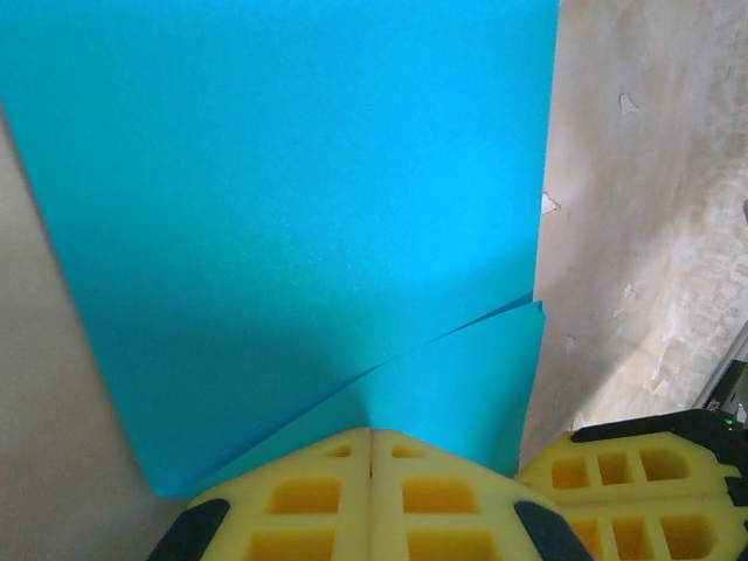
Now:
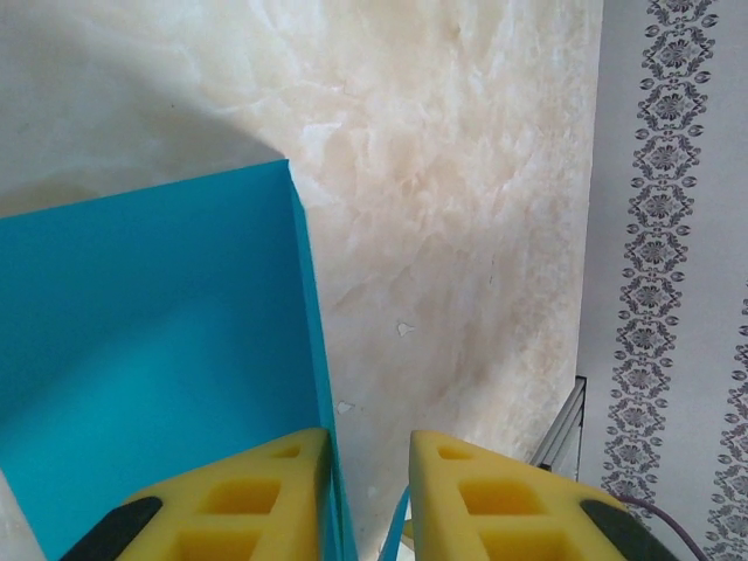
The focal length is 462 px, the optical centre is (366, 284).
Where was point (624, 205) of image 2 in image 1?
out of view
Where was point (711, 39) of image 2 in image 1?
out of view
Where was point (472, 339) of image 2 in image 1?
[696, 159]
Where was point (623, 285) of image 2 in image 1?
out of view
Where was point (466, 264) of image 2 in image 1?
[709, 30]
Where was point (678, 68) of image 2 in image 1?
out of view
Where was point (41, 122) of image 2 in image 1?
out of view
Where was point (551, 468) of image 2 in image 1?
[742, 366]
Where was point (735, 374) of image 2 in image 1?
out of view
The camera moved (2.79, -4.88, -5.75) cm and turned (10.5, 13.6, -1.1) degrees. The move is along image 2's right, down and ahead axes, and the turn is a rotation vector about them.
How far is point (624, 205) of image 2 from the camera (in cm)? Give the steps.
Same point in image 1: out of view, so can't triangulate
Depth by eye ≈ 59.7 cm
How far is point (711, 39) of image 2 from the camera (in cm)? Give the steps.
Same point in image 1: out of view, so can't triangulate
Depth by eye ≈ 51.8 cm
